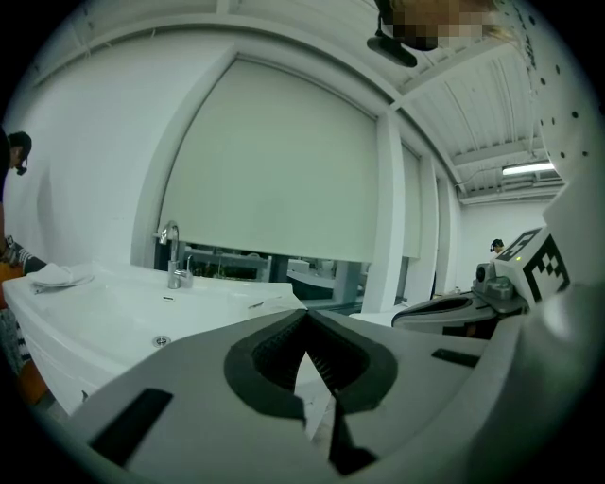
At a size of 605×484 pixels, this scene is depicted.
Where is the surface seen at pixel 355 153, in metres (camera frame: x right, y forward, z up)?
(0.455, 1.088, 0.760)

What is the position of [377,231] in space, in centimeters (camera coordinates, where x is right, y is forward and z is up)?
(66.3, 118.9, 8.4)

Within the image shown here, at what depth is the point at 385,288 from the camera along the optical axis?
1053 millimetres

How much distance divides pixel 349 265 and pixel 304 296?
0.60 metres

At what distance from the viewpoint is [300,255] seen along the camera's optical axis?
0.90 m

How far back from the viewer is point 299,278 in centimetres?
156.9

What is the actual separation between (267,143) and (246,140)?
13.7cm

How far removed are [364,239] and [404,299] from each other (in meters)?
1.36

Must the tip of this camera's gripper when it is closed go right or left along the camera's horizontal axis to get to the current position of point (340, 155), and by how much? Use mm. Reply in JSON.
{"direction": "right", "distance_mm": 288}

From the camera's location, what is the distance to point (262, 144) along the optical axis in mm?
772

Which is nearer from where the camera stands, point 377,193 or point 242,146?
point 242,146

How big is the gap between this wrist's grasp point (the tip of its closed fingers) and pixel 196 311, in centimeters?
48.8

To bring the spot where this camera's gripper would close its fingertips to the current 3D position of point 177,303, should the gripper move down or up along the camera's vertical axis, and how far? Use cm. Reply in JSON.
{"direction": "down", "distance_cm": 16.6}

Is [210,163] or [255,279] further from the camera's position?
[255,279]

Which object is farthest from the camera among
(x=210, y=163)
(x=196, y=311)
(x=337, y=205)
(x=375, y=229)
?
(x=375, y=229)

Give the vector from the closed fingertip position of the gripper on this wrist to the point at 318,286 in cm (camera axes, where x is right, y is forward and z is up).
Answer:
(15.8, 147.5, -48.2)

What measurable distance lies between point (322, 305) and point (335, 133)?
5.145 ft

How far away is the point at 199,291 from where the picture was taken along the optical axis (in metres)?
0.47

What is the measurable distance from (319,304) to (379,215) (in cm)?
104.3

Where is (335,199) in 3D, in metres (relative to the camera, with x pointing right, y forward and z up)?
(0.228, 0.997, 0.295)

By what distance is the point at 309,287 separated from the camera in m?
1.55

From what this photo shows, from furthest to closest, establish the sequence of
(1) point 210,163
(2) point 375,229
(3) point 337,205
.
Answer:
(2) point 375,229, (3) point 337,205, (1) point 210,163

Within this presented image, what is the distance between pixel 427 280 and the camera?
1.49 meters

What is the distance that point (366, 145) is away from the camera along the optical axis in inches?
45.22

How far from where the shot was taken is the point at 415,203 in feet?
5.13

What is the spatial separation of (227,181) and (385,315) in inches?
55.15

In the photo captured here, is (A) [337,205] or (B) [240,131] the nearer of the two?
(B) [240,131]
